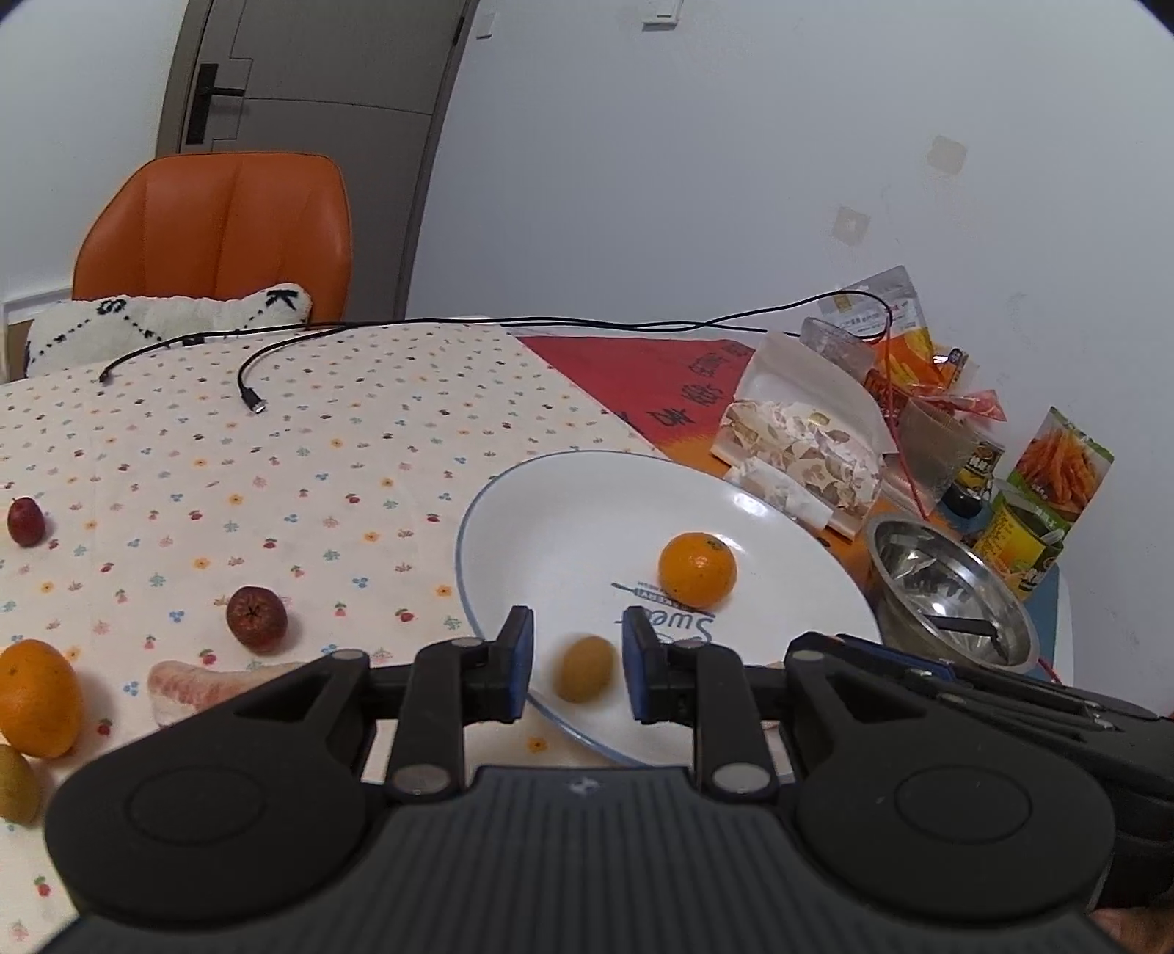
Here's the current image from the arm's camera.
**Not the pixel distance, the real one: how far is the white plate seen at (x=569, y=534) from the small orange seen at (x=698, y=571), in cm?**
Approximately 7.0 cm.

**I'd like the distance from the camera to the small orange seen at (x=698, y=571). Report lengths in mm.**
Somewhere near 258 mm.

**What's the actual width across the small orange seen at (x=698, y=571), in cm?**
I'd say 3.9 cm.

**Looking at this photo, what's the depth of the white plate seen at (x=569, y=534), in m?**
Around 0.284 m.

